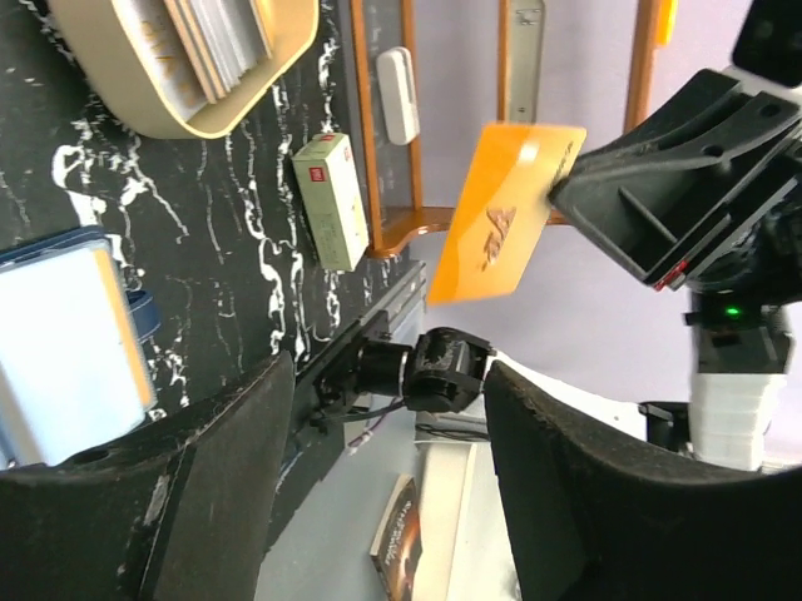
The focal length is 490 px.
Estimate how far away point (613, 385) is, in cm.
79.8
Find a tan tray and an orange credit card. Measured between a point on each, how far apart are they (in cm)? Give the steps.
Tan tray: pixel (95, 34), depth: about 20.7 cm
Orange credit card: pixel (503, 212), depth: about 20.6 cm
Offset across the image: about 18.9 cm
Depth offset = 20.7 - 20.6 = 0.1 cm
Distance = sqrt(offset across the image^2 + depth offset^2) = sqrt(18.9^2 + 0.1^2) = 18.9 cm
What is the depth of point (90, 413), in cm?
22.7
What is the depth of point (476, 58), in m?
0.661
